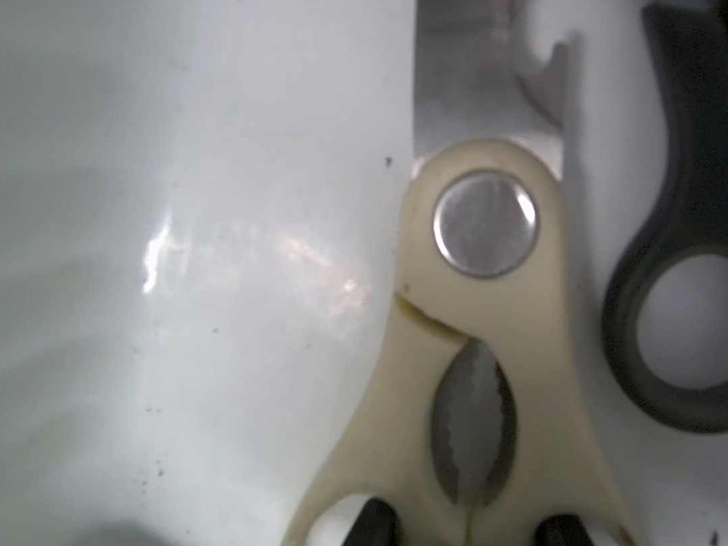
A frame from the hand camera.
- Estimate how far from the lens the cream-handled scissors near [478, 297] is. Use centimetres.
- Approx. 7.1 cm
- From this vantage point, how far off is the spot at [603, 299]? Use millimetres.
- Approx. 81 mm
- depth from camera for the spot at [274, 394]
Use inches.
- Approx. 4.0 in
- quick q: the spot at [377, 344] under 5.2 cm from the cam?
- No
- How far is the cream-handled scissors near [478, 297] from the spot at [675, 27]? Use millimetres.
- Approx. 50 mm
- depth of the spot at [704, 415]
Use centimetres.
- Approx. 7.7 cm
